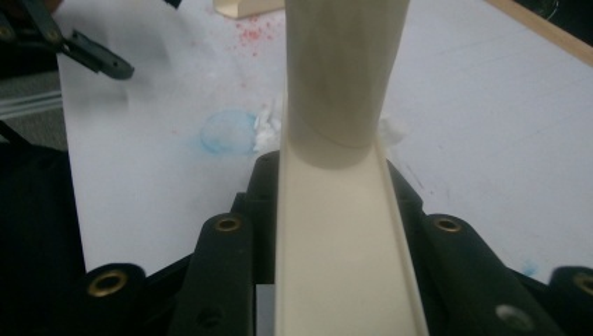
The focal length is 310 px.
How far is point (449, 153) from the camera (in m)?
0.233
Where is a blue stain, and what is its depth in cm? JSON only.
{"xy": [227, 133], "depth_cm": 22.2}
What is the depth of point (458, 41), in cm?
33.4
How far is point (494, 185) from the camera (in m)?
0.219
